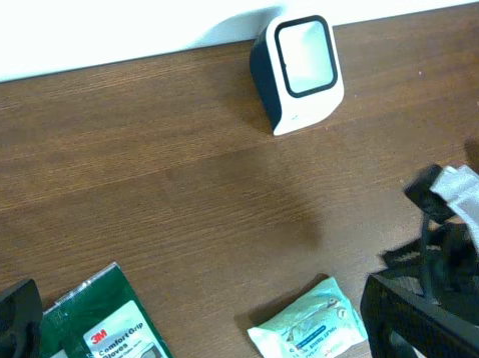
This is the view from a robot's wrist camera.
What translation, sideways and vertical only, points the jaws at the packet at (317, 328)? No need to be exact. Reply in plain English.
=> 13 cm to the right and 23 cm down in the end effector's frame.
How far does the hand have to reach forward to get level with the packet at (317, 328)? No need to be exact. Reply in plain English.
=> About 18 cm.
